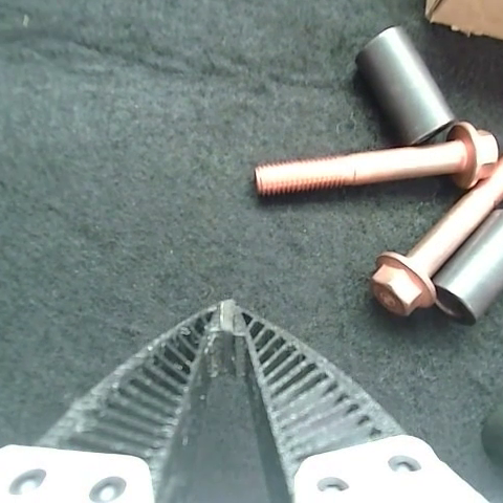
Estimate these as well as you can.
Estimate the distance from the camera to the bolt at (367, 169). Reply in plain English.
About 147 millimeters.
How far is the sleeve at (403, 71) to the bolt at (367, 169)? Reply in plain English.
approx 32 millimeters
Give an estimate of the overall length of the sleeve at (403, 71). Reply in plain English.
I'd put the sleeve at (403, 71) at 36 millimeters.
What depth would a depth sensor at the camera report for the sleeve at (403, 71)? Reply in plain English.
It's roughly 148 millimeters from the lens.
